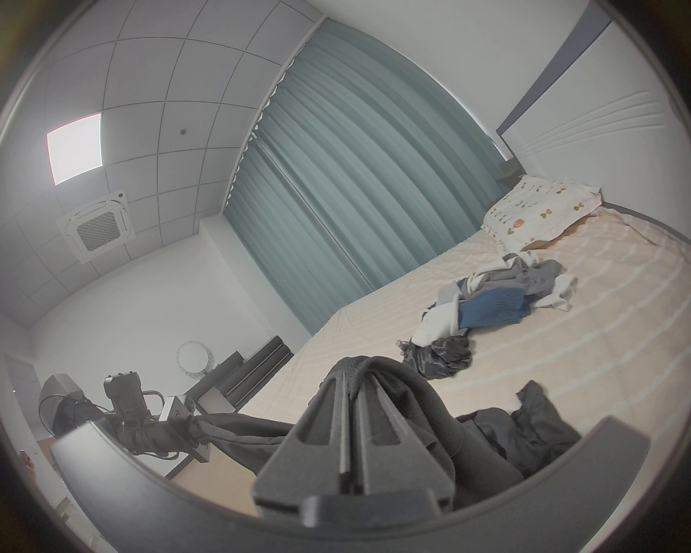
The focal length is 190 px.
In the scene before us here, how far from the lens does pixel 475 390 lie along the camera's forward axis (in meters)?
0.298

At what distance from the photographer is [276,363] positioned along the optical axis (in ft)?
8.492

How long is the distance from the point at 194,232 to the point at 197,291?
44.88 inches

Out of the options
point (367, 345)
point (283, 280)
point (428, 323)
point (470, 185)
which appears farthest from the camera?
point (283, 280)

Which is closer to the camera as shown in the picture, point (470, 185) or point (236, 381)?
point (470, 185)

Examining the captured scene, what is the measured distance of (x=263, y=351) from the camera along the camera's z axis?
2568mm

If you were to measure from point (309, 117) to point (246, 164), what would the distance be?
1245 millimetres

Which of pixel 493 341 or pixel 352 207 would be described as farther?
pixel 352 207

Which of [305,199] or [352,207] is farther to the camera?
[305,199]

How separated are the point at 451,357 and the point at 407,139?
160.9 centimetres

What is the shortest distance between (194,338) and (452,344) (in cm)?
320.4

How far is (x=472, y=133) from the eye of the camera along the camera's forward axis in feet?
3.337

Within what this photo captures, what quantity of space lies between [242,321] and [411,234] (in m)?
2.828

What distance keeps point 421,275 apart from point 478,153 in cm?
106.9

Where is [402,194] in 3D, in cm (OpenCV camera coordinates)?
(50.4, -71.5, 150.5)

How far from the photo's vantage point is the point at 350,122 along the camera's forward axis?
4.614 feet

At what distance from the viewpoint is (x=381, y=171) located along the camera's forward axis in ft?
4.918

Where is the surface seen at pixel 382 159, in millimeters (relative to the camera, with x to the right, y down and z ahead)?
(326, -1022, 1445)

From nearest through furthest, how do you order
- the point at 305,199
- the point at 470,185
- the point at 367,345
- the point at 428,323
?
the point at 428,323 < the point at 367,345 < the point at 470,185 < the point at 305,199

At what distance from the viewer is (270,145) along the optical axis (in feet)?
6.221

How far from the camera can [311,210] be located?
2.039 metres

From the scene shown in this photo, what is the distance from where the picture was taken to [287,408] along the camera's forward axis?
0.736 meters

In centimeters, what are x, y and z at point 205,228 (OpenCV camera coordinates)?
(-237.9, -82.8, 268.4)
